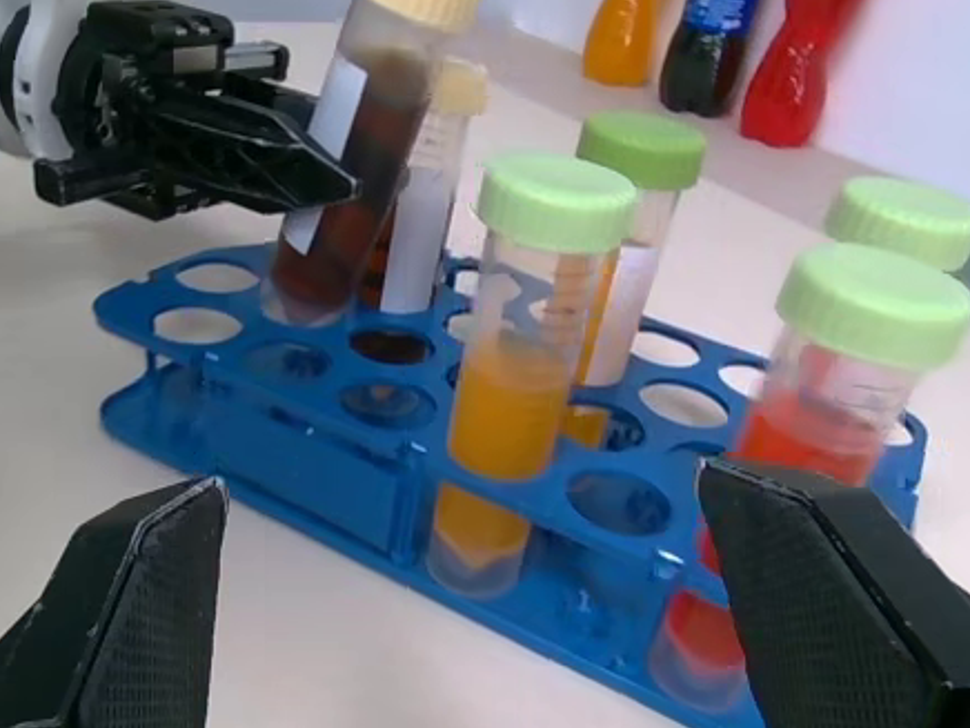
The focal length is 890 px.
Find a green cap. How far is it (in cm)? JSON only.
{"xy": [868, 303], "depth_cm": 15.9}
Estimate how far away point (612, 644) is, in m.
0.23
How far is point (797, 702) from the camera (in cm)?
8.1
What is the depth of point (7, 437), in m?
0.29
